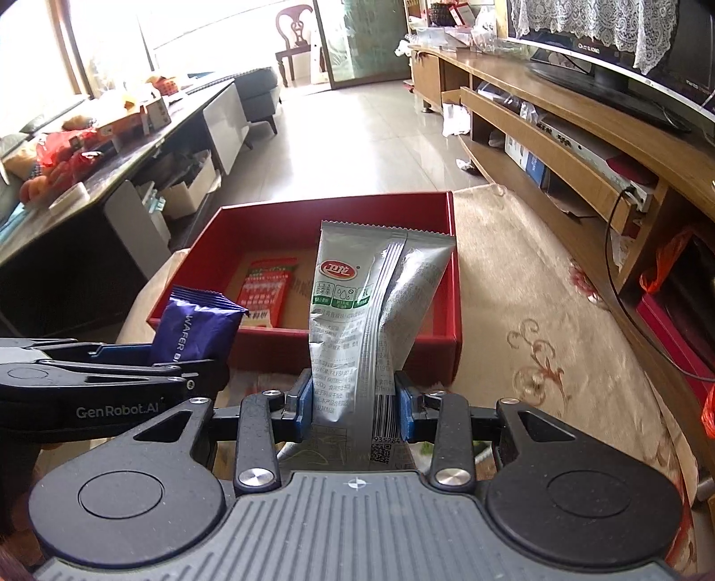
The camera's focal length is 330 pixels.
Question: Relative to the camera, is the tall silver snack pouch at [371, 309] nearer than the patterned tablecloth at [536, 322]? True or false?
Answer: True

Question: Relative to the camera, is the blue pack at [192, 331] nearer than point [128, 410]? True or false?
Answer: False

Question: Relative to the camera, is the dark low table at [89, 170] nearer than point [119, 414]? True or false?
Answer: False

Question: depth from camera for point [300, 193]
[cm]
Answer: Estimated at 107.8cm.

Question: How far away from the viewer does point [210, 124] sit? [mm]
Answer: Roughly 938mm.

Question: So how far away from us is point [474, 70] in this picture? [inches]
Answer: Depth: 25.6in.

